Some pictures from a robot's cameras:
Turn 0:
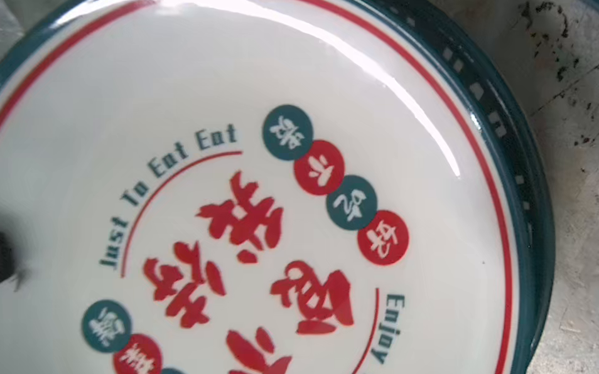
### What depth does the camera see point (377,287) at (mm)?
149mm.

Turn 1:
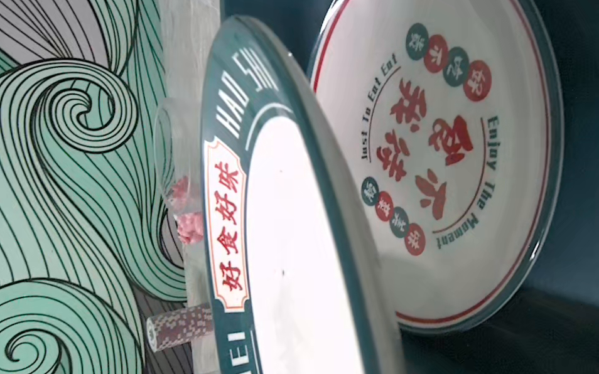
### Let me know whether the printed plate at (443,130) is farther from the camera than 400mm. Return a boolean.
False

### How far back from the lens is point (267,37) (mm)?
106mm.

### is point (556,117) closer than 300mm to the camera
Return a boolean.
True

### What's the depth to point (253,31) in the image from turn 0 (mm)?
150mm.

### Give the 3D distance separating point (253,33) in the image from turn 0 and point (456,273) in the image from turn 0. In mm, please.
101mm.

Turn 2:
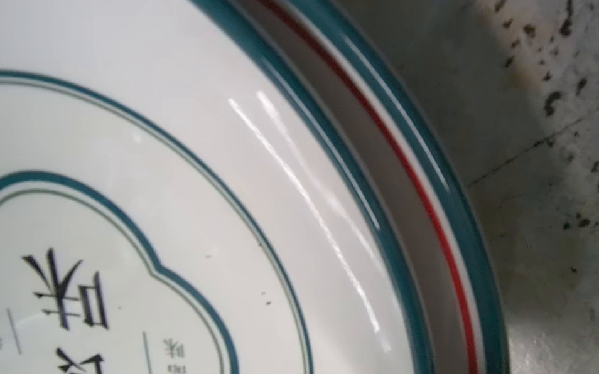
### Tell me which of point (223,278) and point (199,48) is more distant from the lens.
Point (223,278).

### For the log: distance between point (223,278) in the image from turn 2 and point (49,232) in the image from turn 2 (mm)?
47mm.

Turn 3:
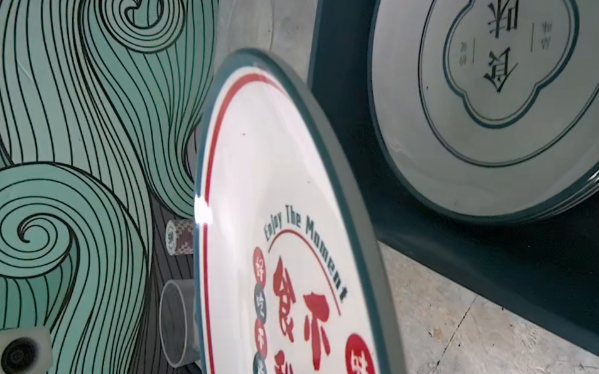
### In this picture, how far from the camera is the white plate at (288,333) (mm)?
166mm.

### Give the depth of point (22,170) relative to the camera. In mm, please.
628mm.

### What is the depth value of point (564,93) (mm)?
185mm.

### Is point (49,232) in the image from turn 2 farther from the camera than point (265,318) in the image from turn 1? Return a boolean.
False

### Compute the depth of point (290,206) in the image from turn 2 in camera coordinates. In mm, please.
91mm.

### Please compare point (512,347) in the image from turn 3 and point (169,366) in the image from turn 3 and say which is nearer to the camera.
Point (512,347) in the image from turn 3.

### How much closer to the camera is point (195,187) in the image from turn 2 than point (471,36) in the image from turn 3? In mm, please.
136mm.

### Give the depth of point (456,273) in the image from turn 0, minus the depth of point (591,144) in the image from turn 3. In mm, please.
-30mm.

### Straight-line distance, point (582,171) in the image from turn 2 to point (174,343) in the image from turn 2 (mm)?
108mm.

